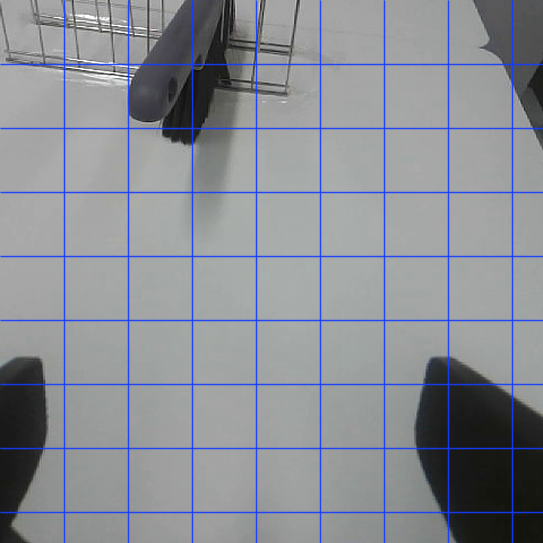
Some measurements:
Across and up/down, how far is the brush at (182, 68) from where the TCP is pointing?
2.9 cm to the left / 5.1 cm up

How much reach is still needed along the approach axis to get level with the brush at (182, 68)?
31.2 cm

